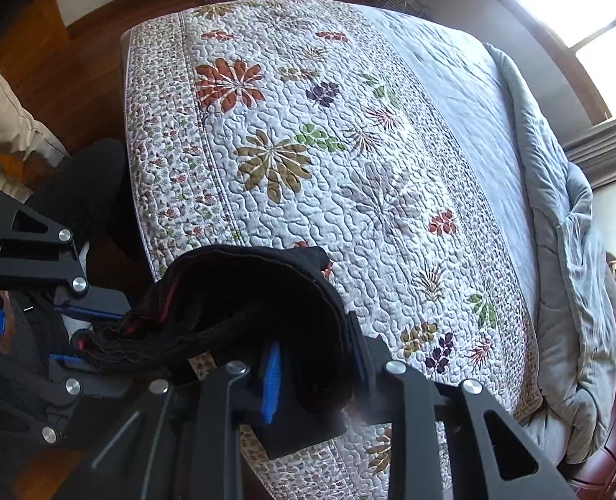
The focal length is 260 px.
* **estimated depth of the quilted bed near x=356, y=184:** 18.5 inches.
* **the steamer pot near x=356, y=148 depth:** Not in view.
